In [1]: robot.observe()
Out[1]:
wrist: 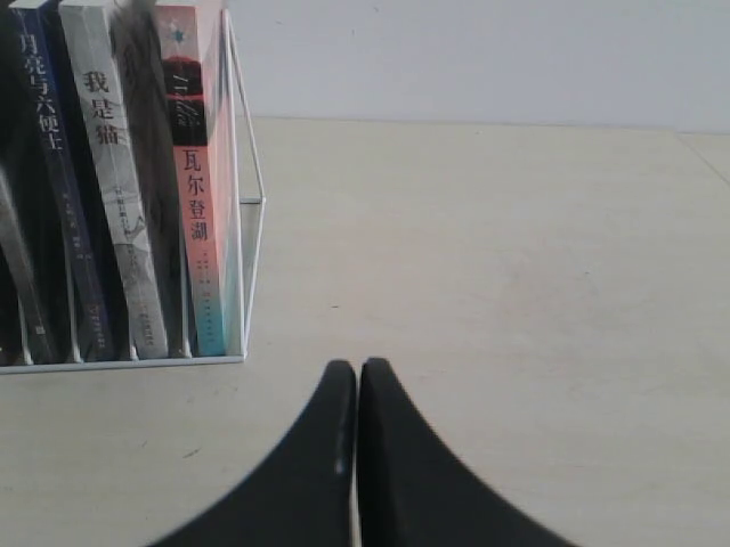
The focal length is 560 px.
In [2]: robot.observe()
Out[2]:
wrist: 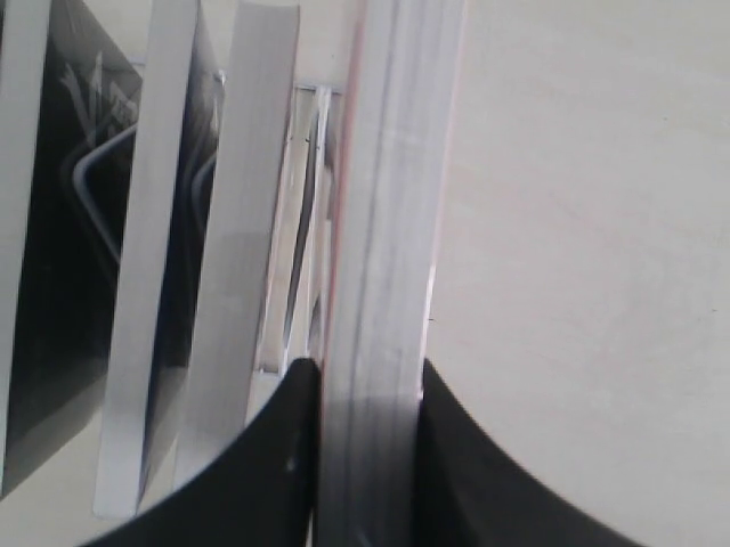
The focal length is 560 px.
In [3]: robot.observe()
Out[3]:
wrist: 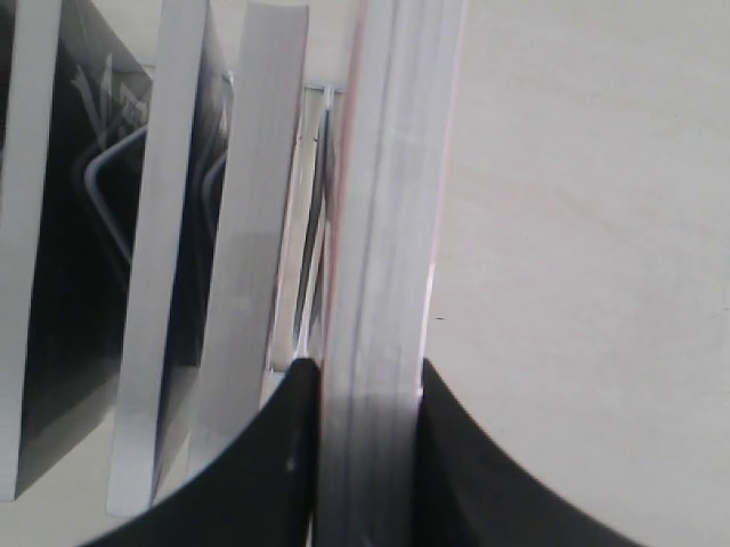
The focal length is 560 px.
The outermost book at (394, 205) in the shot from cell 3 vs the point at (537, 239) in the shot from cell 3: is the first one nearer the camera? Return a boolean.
true
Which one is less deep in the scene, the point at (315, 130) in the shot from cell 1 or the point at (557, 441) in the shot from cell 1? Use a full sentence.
Between the point at (557, 441) in the shot from cell 1 and the point at (315, 130) in the shot from cell 1, the nearer to the camera turns out to be the point at (557, 441) in the shot from cell 1.
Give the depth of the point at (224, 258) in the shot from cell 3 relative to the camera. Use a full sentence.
From the look of it, the point at (224, 258) in the shot from cell 3 is 157 mm from the camera.
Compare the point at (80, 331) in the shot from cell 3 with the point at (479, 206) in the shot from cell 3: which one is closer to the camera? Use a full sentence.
Comparing the point at (80, 331) in the shot from cell 3 and the point at (479, 206) in the shot from cell 3, the smaller distance from the camera belongs to the point at (80, 331) in the shot from cell 3.
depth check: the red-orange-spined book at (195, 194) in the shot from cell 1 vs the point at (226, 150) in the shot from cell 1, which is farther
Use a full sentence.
In terms of distance to the camera, between the red-orange-spined book at (195, 194) in the shot from cell 1 and the point at (226, 150) in the shot from cell 1 the larger belongs to the point at (226, 150) in the shot from cell 1.
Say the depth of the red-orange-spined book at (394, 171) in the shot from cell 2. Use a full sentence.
The range from the camera to the red-orange-spined book at (394, 171) in the shot from cell 2 is 84 mm.
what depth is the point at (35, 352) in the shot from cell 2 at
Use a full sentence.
The scene depth at the point at (35, 352) in the shot from cell 2 is 168 mm.
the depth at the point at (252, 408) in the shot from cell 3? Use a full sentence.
The point at (252, 408) in the shot from cell 3 has a depth from the camera of 157 mm.
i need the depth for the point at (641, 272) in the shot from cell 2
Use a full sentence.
The camera sees the point at (641, 272) in the shot from cell 2 at a depth of 388 mm.
